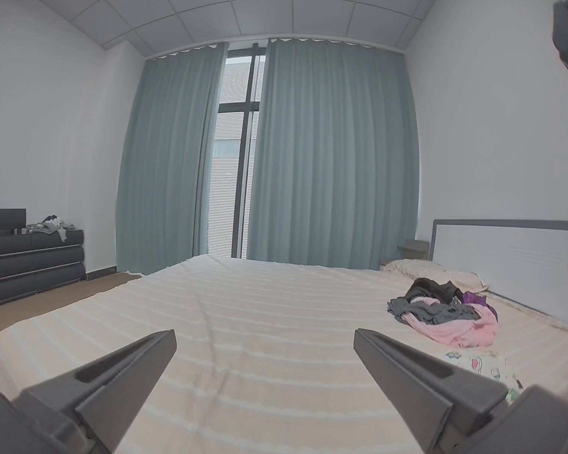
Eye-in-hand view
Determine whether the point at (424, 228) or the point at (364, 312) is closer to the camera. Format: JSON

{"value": "point at (364, 312)"}

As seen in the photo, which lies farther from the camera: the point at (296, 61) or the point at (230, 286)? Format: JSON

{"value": "point at (296, 61)"}

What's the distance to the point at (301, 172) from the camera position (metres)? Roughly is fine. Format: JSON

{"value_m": 1.8}

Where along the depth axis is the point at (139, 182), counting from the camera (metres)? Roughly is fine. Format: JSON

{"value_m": 1.8}

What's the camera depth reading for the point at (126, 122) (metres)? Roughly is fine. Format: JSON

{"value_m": 1.8}

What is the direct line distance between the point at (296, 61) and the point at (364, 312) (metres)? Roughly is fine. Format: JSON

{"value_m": 2.4}

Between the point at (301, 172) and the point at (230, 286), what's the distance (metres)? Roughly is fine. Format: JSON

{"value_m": 1.3}

